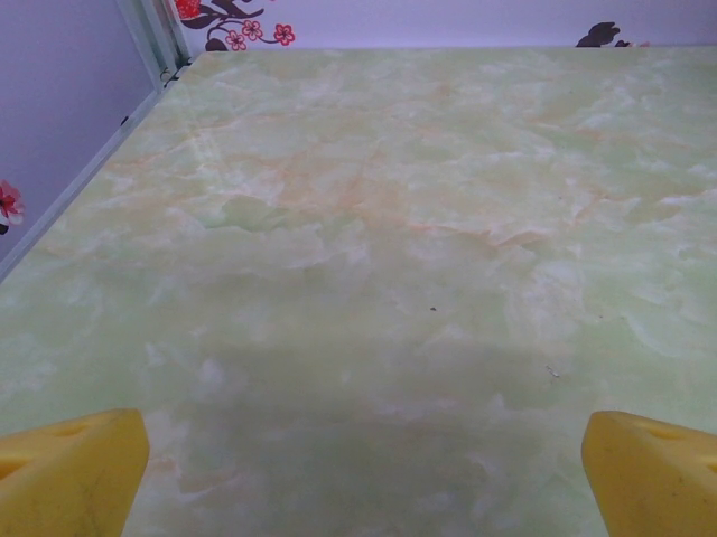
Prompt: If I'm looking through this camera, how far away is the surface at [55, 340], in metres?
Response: About 0.199 m.

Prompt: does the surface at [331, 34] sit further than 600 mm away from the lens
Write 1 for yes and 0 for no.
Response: 0

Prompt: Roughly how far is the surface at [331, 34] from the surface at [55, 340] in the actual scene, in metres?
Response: About 0.347 m.

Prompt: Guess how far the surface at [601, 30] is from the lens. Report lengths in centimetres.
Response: About 37.2 cm.

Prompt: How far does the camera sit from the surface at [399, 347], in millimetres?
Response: About 183 mm.

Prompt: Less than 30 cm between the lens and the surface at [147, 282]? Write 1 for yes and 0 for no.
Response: 1

